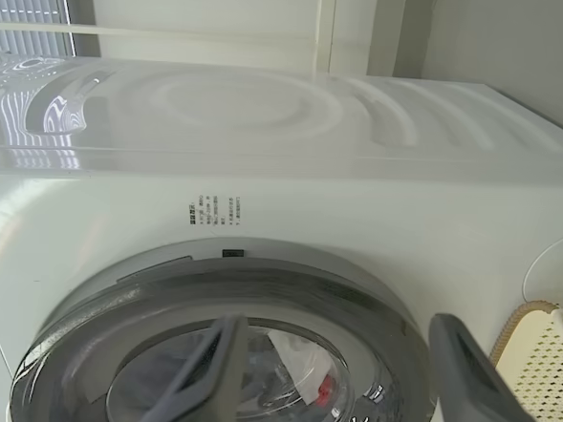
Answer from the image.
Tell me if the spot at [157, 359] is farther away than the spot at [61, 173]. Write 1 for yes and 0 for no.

1

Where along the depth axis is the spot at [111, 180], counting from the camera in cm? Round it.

It's roughly 43 cm from the lens.

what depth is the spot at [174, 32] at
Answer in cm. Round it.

The camera is 139 cm from the spot at [174, 32].

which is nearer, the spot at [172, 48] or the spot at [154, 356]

The closer one is the spot at [154, 356].

